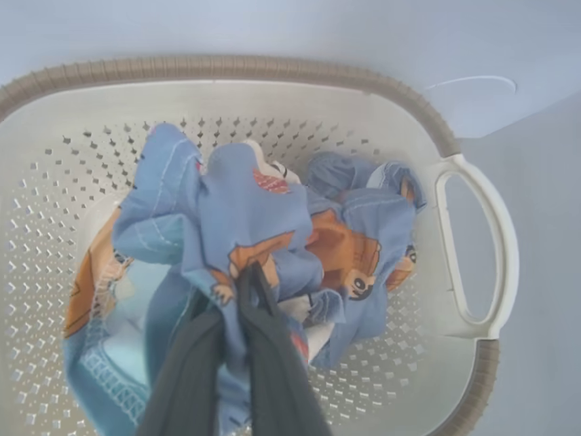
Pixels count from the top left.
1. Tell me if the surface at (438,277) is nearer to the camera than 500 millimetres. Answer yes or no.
Yes.
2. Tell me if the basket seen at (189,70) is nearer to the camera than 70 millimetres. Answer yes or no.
No.
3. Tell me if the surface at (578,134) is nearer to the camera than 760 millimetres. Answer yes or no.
Yes.
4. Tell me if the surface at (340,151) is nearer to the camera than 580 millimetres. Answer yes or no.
Yes.
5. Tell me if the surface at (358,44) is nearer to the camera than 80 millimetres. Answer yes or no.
No.
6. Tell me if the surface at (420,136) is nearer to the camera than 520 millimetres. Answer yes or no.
Yes.
